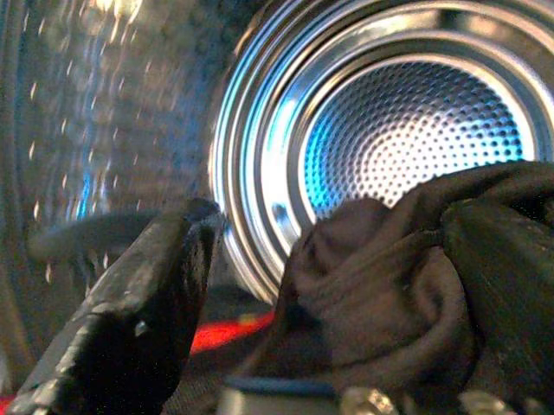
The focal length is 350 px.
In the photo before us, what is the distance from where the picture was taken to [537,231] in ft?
0.23

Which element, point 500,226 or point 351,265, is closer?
point 500,226

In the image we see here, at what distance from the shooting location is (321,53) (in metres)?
0.51

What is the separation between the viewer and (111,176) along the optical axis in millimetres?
438

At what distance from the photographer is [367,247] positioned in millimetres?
102

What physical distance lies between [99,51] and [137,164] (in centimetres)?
15.1

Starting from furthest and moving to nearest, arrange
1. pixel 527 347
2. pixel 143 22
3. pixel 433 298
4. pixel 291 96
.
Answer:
pixel 291 96 → pixel 143 22 → pixel 433 298 → pixel 527 347

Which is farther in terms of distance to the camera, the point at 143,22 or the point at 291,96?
the point at 291,96

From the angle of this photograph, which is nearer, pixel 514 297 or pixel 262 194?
pixel 514 297

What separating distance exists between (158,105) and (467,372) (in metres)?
0.48

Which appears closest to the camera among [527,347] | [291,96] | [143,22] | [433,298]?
[527,347]

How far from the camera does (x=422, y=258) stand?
0.320 ft

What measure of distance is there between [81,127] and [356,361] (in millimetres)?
395

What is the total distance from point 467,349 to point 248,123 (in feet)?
1.66

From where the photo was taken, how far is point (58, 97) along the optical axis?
351 millimetres

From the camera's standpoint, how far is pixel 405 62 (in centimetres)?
48.1

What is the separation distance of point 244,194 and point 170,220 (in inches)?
19.54

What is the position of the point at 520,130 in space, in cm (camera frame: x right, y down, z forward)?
(30.3, -9.2, 43.4)

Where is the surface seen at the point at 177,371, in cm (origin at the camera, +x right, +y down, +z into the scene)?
(-1.9, 3.1, 6.6)

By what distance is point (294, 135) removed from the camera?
1.842 feet

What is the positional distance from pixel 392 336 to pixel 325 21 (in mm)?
477

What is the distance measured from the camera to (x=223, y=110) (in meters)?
0.54

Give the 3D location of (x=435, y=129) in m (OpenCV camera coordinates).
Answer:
(0.220, -0.104, 0.484)
